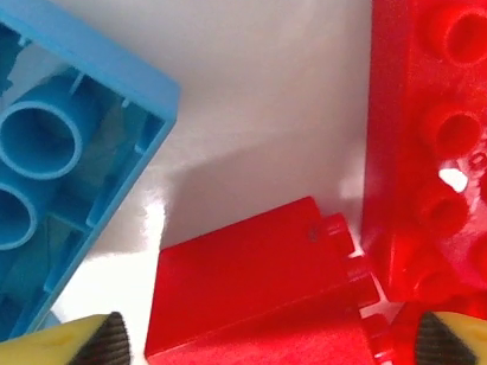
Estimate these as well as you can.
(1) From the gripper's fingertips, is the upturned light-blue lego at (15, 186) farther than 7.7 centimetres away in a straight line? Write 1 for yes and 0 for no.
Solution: 0
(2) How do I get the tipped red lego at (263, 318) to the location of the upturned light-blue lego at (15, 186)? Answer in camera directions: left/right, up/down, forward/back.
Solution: 4.0 centimetres left; 2.3 centimetres up; 0.5 centimetres back.
